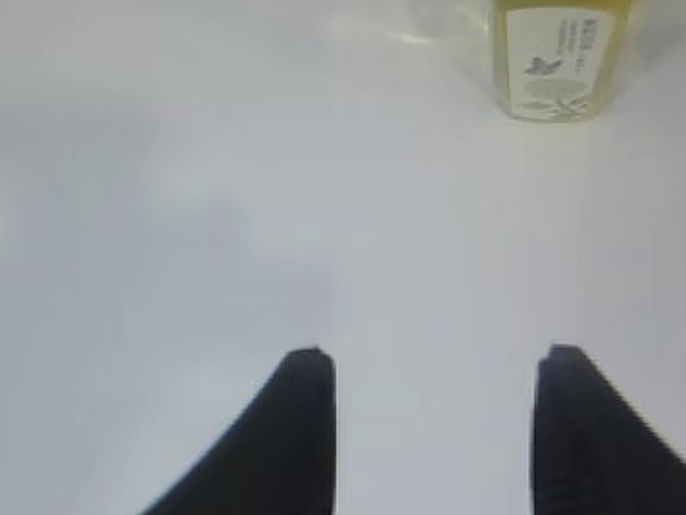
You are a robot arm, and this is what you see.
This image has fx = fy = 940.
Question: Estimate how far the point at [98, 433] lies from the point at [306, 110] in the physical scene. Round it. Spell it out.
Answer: eight inches

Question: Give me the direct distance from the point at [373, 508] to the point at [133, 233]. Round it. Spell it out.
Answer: seven inches

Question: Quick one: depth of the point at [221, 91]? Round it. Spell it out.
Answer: twenty inches

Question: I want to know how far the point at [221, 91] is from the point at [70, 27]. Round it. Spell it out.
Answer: four inches

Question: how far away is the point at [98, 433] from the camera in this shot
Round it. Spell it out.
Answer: nineteen inches

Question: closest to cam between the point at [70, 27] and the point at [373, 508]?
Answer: the point at [373, 508]

